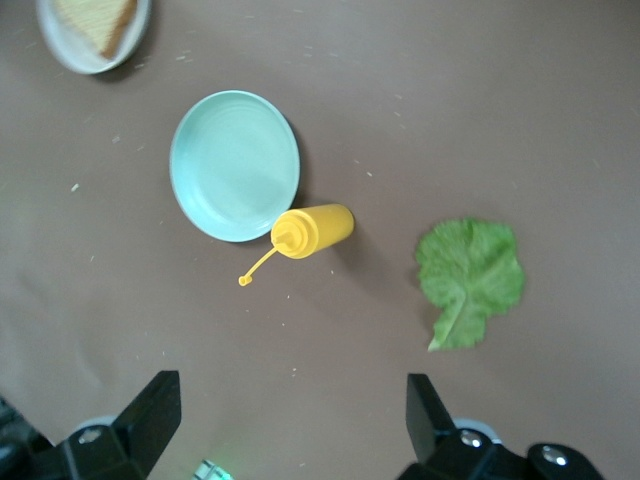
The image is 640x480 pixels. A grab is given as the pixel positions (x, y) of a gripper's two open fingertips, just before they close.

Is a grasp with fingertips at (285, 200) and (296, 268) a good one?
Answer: Yes

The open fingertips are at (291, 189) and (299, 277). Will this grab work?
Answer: Yes

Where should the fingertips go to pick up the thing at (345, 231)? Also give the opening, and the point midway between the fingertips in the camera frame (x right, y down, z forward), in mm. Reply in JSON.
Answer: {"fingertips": [[285, 200], [305, 268]], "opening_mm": 68, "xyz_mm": [-26, -7, 374]}

